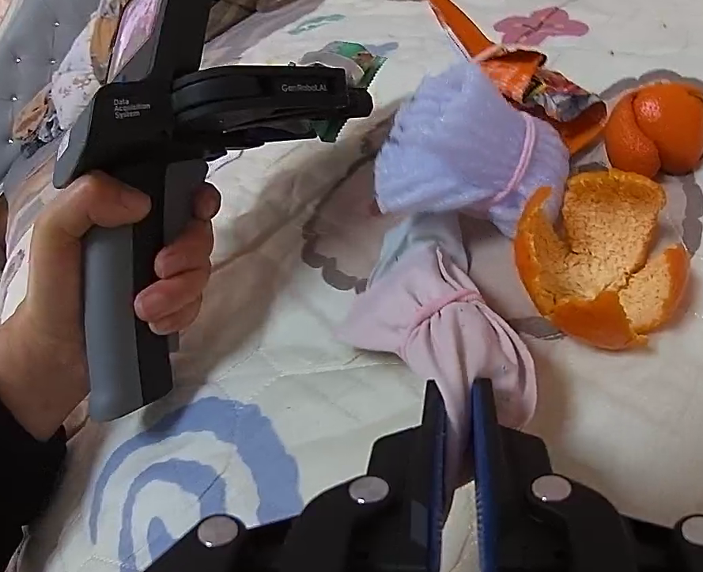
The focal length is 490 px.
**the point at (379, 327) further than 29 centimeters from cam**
No.

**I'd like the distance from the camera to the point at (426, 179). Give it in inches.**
I'd estimate 6.8 inches.

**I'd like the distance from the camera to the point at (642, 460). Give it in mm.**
The camera is 118 millimeters from the point at (642, 460).

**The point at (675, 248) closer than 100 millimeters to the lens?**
No.

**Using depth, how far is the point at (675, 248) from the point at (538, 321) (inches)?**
~2.3 inches

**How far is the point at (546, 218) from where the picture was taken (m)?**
Looks like 0.165 meters.

